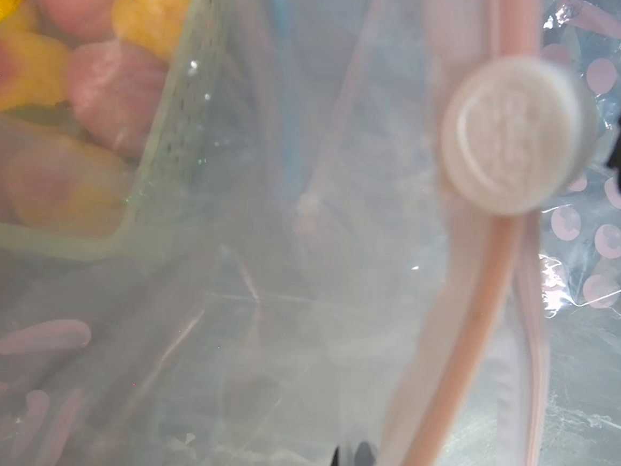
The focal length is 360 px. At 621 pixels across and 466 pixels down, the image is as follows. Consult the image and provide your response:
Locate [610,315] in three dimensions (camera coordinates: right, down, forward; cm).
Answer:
(24.9, 6.4, 26.5)

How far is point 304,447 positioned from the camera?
24.4 cm

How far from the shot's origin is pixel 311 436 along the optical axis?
0.807 ft

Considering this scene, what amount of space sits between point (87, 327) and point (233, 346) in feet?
0.317

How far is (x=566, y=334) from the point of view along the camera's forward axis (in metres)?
0.262

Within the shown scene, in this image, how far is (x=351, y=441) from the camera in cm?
24.5

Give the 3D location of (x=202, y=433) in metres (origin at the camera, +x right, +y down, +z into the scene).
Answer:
(-0.071, 0.127, 0.247)

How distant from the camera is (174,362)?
0.259 metres

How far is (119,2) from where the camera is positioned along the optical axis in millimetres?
265

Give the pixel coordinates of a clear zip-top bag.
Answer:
(187,388)

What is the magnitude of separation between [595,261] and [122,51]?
1.242 ft

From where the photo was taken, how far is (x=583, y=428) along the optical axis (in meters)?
0.245

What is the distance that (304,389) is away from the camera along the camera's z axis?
254 mm

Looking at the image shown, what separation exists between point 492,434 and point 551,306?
0.106 m
